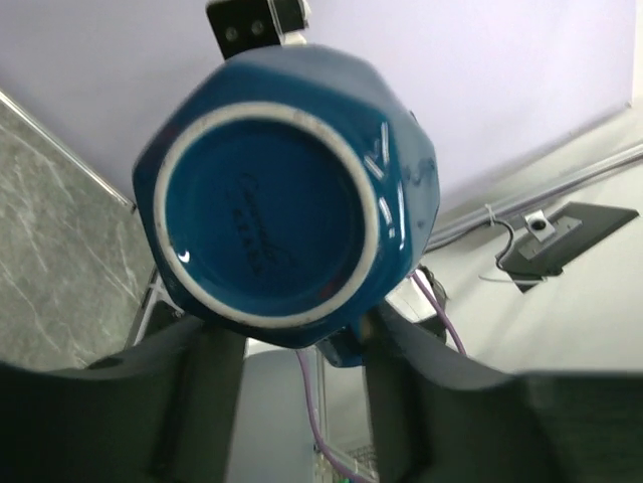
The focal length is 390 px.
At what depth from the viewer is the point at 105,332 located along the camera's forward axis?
53.3 centimetres

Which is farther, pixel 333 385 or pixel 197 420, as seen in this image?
pixel 333 385

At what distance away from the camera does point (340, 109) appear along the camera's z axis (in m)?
0.082

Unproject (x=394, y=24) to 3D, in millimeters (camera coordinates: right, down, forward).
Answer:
(112, -330, 588)

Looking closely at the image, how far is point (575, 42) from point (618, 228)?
12.43 inches

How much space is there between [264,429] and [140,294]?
1.167ft

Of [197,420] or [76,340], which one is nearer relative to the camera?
[197,420]

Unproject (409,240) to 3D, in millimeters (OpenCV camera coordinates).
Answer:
(20, -1, 90)

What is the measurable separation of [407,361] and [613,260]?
4.138 feet

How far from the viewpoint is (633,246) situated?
103.3 cm

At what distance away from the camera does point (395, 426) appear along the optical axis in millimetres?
87

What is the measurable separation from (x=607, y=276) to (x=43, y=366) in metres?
1.316

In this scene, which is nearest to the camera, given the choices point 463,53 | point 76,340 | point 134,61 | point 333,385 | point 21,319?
point 21,319

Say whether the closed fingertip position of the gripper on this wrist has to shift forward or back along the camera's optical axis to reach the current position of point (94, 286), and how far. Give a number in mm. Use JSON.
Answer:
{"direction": "forward", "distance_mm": 400}

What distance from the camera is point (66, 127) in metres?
0.625

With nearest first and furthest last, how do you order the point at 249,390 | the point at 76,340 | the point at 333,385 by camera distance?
the point at 76,340 → the point at 249,390 → the point at 333,385

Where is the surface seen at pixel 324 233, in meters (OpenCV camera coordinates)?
(0.001, -0.002, 0.089)

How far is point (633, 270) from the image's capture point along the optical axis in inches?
43.17

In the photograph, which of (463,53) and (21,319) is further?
(463,53)

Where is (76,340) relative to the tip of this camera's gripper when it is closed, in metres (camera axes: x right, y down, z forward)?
(-0.302, 0.104, 0.343)

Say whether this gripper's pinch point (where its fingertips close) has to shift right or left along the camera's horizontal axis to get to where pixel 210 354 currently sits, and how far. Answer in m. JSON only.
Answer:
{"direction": "left", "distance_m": 0.020}

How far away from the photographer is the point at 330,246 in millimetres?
90

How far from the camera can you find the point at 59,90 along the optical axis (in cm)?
59.3

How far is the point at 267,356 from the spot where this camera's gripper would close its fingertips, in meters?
0.765

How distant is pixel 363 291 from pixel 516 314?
50.26 inches

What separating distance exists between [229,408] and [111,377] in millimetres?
60

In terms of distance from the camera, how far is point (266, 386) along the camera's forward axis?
81.9 cm
